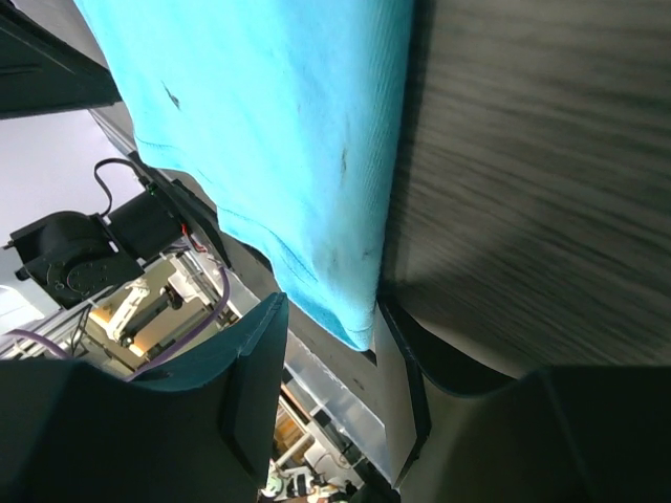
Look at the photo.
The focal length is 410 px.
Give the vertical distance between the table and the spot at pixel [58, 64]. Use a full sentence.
The spot at pixel [58, 64] is 2.8 cm above the table.

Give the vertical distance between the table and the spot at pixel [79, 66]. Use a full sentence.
The spot at pixel [79, 66] is 1.9 cm above the table.

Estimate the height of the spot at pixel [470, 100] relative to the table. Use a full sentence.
Relative to the table, the height of the spot at pixel [470, 100] is 0.0 cm.

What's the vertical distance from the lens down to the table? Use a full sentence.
The camera is 5.1 cm above the table.

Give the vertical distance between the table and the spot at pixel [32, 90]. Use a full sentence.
Relative to the table, the height of the spot at pixel [32, 90] is 4.7 cm.

